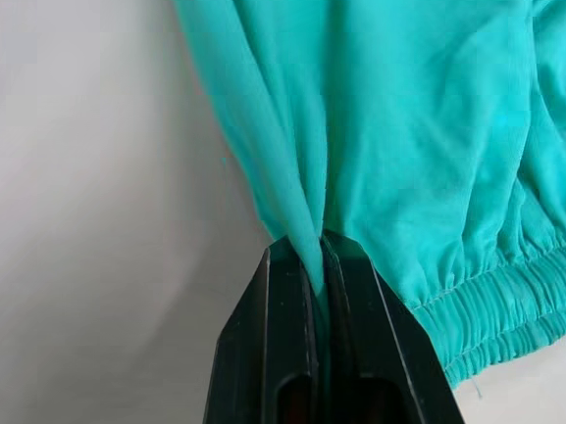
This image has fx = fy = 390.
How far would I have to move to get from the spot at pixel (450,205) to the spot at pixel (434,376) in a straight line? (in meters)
0.061
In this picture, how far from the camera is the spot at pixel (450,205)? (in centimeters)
10.7
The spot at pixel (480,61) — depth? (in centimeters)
11.2
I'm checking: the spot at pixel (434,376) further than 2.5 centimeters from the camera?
yes
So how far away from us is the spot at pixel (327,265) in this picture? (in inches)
2.9
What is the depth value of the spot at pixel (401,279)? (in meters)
0.099
